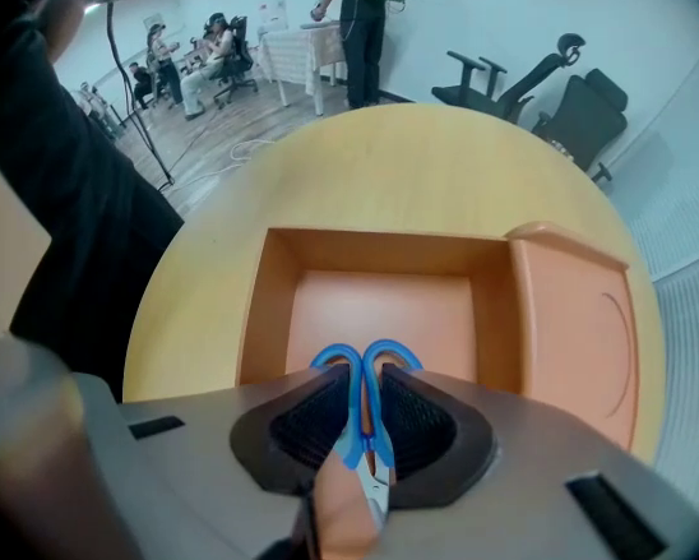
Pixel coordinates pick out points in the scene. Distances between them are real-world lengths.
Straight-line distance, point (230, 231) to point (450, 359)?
21.2 cm
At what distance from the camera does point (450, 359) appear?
11.9 cm
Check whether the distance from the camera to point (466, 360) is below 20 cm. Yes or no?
yes
